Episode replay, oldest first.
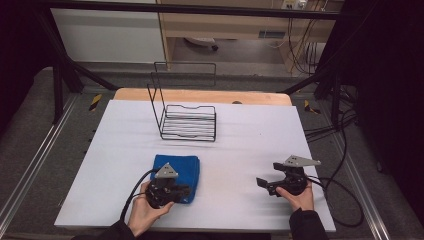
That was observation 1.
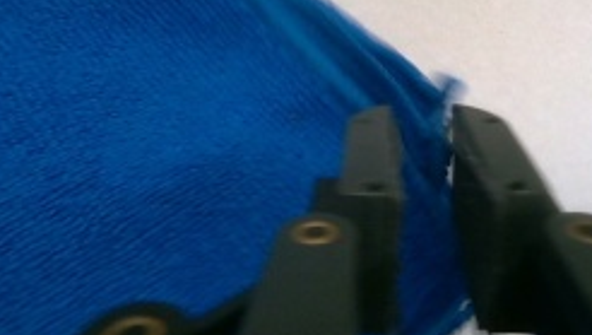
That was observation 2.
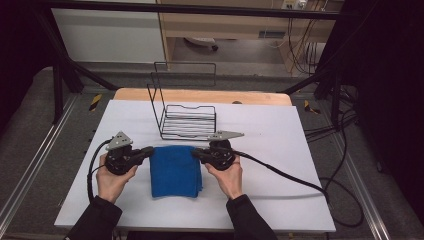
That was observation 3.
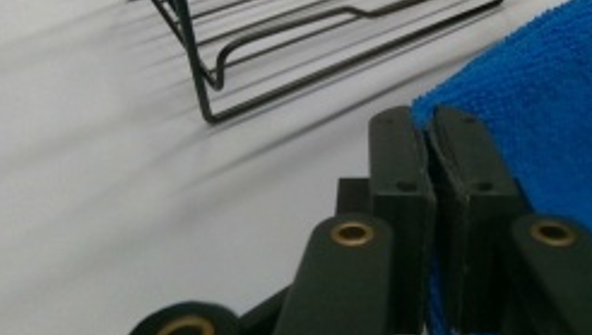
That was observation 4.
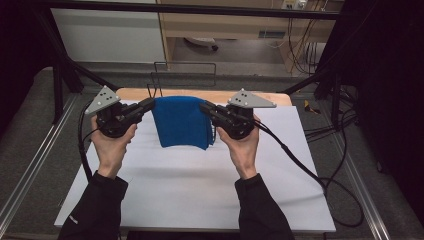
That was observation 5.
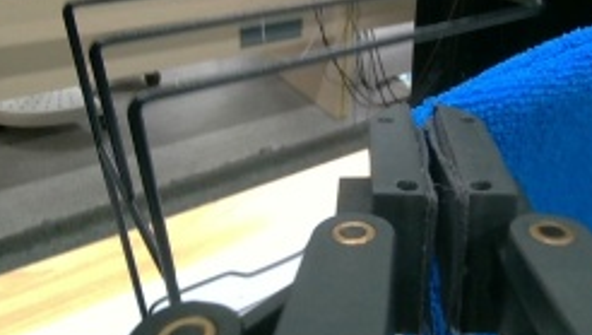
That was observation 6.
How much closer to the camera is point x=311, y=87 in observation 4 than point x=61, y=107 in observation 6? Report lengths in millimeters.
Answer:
1472 mm
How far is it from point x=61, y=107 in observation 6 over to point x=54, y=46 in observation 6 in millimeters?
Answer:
~450 mm
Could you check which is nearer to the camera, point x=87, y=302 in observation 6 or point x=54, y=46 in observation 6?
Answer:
point x=87, y=302 in observation 6
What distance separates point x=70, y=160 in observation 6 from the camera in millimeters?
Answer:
~1685 mm
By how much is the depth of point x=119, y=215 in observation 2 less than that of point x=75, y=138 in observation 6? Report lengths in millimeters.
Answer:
1683 mm
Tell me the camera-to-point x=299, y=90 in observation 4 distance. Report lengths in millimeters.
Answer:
~265 mm
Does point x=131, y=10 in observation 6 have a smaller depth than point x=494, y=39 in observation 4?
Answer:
no
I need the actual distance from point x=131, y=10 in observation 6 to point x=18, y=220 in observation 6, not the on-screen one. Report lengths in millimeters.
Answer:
~614 mm
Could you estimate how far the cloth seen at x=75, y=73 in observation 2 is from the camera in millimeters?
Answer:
~113 mm
